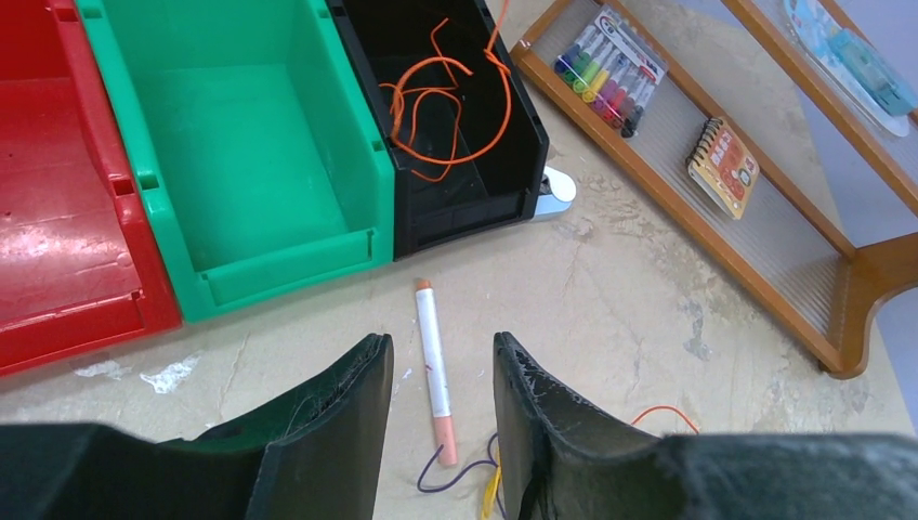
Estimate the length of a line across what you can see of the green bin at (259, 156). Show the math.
True span ≈ 12.1 cm
Edges: (133, 165), (360, 89)
Apparent span = √((360 − 133)² + (165 − 89)²) = 239 px
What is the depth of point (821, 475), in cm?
3.1
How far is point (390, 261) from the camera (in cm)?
29.8
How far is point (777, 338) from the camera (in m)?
0.498
